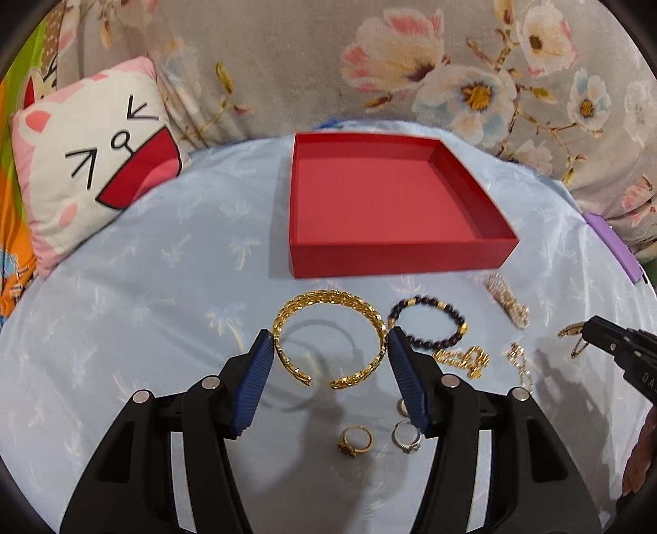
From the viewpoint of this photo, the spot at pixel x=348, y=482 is 114 millimetres away.
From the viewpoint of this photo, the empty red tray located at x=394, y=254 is 218 millimetres away.
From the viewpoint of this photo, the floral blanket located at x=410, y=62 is 311 millimetres away.
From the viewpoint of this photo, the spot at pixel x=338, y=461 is 125 millimetres away.
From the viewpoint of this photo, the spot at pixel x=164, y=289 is 217 millimetres away.
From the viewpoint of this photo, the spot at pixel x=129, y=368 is 153 millimetres away.
